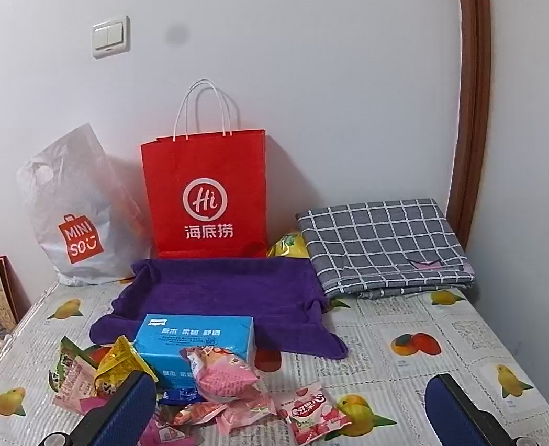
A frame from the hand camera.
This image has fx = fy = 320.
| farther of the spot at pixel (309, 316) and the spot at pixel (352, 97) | spot at pixel (352, 97) |
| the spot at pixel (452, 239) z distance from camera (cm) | 65.9 |
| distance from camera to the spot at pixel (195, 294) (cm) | 57.0 |
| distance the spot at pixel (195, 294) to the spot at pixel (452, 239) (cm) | 56.8 |
